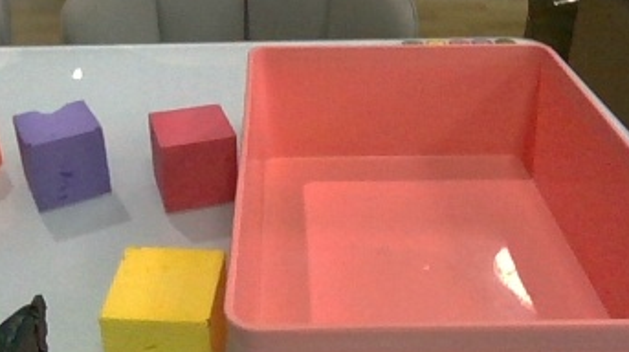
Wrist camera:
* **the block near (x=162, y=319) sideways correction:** 6 centimetres left
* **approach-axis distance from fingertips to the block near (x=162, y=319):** 21 centimetres
